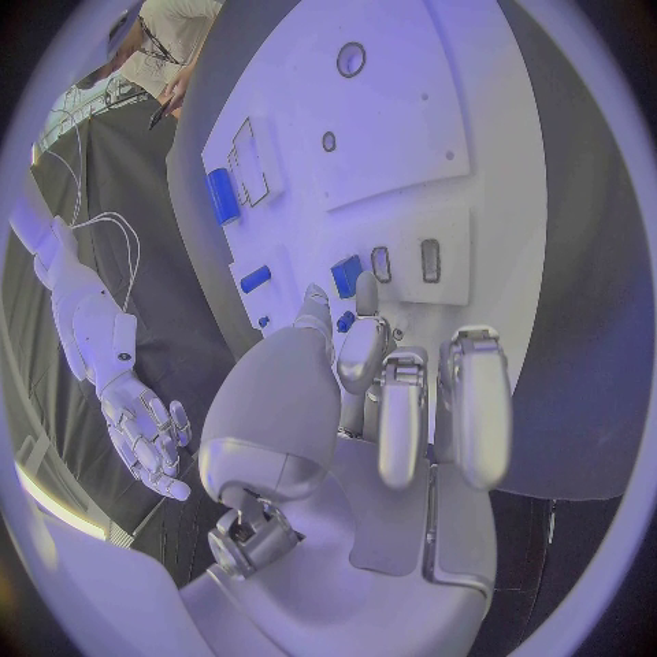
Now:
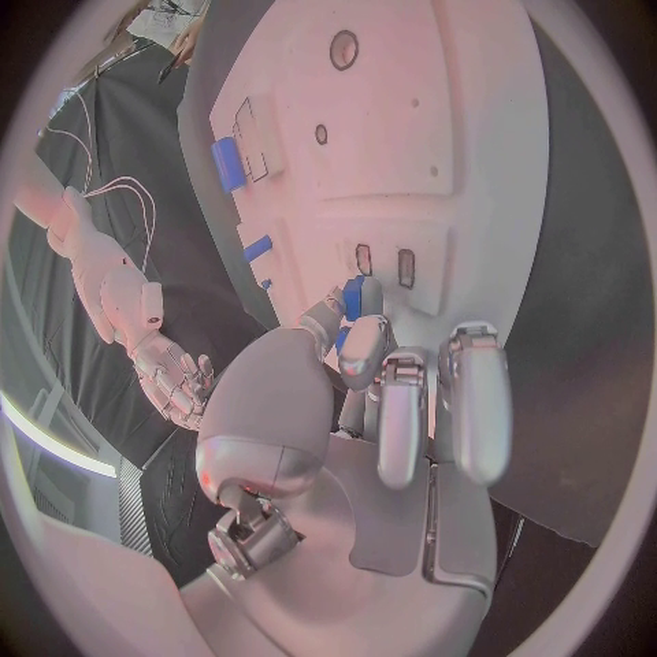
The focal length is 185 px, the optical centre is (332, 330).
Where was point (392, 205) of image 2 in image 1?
[408, 200]
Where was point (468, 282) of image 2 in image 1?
[493, 260]
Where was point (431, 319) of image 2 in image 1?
[461, 310]
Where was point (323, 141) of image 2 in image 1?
[331, 148]
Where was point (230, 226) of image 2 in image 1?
[221, 268]
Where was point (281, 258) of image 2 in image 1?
[280, 287]
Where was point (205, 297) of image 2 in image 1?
[195, 353]
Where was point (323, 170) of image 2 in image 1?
[332, 177]
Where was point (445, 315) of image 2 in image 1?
[473, 304]
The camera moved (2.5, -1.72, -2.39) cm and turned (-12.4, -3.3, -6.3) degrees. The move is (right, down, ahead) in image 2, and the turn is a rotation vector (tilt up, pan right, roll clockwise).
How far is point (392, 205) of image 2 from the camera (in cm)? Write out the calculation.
Same point in image 1: (408, 200)
Lens distortion: too large to triangulate
Estimated depth: about 11.0 cm
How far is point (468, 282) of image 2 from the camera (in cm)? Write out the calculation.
Same point in image 1: (493, 260)
Lens distortion: too large to triangulate
Estimated depth: about 9.9 cm
